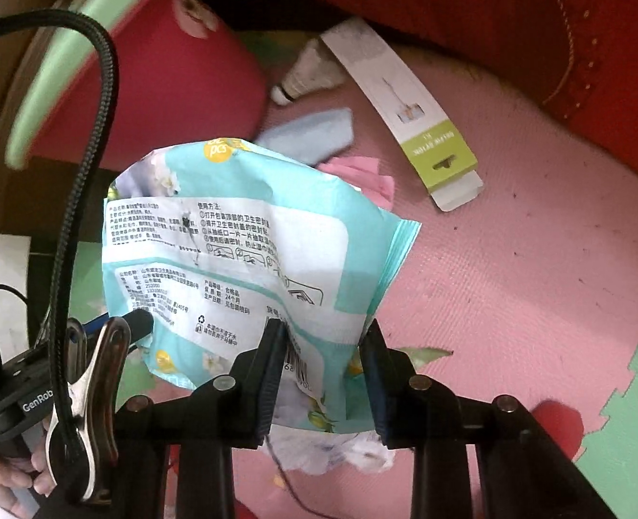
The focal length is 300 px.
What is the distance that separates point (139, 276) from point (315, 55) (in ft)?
0.91

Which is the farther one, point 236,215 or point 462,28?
point 462,28

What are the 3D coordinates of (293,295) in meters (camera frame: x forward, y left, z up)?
(0.105, 0.009, -0.013)

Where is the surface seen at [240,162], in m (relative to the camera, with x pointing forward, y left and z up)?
(0.101, 0.029, 0.035)

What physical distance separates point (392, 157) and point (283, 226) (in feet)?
0.66

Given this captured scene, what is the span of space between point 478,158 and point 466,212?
5.2 centimetres

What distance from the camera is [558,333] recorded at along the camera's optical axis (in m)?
0.20

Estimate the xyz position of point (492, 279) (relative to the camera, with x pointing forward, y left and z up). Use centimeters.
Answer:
(22.6, -15.3, -1.9)

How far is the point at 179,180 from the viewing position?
114mm

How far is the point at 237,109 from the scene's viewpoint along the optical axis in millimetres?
254

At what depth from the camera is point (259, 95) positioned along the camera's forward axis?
0.28m

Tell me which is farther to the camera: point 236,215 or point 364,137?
point 364,137

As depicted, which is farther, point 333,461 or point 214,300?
point 333,461

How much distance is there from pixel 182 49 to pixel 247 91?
101mm

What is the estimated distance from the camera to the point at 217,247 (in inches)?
4.85

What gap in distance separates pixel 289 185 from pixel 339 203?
18mm

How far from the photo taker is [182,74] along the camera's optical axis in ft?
0.58

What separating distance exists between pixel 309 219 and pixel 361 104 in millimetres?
234

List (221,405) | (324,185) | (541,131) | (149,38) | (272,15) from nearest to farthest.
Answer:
(221,405)
(324,185)
(149,38)
(541,131)
(272,15)

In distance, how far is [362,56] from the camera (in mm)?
239

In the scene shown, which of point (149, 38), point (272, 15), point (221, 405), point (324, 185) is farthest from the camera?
point (272, 15)

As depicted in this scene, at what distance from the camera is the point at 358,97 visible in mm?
272

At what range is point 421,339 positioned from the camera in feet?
0.81
